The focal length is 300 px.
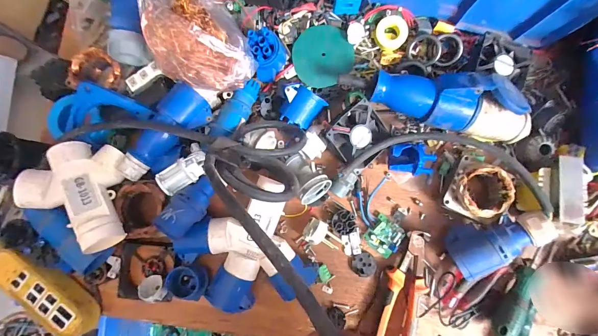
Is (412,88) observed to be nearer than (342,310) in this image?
Yes

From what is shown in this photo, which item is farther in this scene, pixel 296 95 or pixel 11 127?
pixel 11 127

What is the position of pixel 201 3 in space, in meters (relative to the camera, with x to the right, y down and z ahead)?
(-0.108, -0.184, 0.331)

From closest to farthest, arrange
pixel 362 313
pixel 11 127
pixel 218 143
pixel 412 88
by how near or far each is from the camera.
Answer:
1. pixel 218 143
2. pixel 412 88
3. pixel 362 313
4. pixel 11 127

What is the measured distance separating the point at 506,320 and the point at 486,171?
0.677 ft

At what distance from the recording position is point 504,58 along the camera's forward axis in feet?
1.410

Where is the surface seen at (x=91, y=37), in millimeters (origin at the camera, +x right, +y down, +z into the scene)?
(-338, -213, 482)

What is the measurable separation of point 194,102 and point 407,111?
293 mm

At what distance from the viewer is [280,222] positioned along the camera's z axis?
45.3 cm

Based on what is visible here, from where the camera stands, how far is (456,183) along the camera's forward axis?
0.414 m

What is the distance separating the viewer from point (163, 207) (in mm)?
407

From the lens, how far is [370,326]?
0.433m

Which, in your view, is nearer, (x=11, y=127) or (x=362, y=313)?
(x=362, y=313)

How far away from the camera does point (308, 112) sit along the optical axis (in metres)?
0.428

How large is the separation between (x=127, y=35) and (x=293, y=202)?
0.335 m

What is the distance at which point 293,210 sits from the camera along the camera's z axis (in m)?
0.467

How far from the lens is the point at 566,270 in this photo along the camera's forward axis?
1.387 feet

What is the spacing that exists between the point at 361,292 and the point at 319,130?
0.250 m

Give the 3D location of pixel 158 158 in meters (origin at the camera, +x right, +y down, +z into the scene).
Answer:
(-0.194, -0.014, 0.409)

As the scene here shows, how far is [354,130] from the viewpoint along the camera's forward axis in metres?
0.420

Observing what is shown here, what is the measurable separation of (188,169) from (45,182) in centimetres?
17.0

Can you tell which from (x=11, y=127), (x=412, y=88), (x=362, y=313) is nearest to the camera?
(x=412, y=88)

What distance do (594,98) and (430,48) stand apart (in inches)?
8.93
